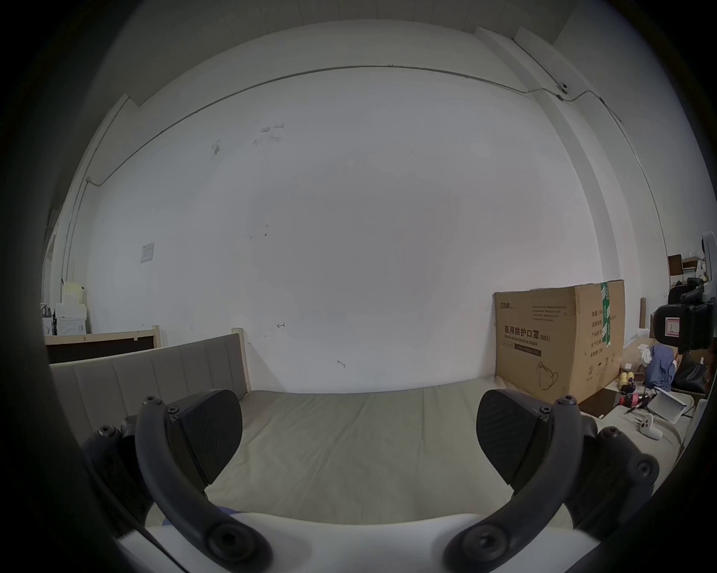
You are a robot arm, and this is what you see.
What distance is the spot at 340,170 from the camera at (inches)?
Answer:
Measured from the camera, the spot at 340,170 is 47.2 in away.
Distance between the spot at 241,220 and the spot at 180,321 please
Use inches.
Answer:
As the crow flies, the spot at 241,220 to the spot at 180,321 is 34.2 in.
Does the gap between the lens and the spot at 530,369 exceed 12 in? Reply YES or NO.
Answer:
YES
If I'm looking through this camera, how far away is the spot at 479,300 (inches)?
Answer:
The spot at 479,300 appears at a camera distance of 43.8 in.
Depth estimate for the spot at 241,220, please. Use inches.
Answer:
Seen from the camera, the spot at 241,220 lies at a depth of 47.5 in.
What's the camera depth reading for the spot at 331,305 (inches)?
Answer:
Seen from the camera, the spot at 331,305 lies at a depth of 45.1 in.
Give me the direct distance from the spot at 322,132 to the spot at 331,305. Use inches.
Answer:
Measured point to point, the spot at 322,132 and the spot at 331,305 are 47.7 in apart.
what is distance of the spot at 180,321 to the camera
Use inches.
Answer:
Seen from the camera, the spot at 180,321 lies at a depth of 46.0 in.
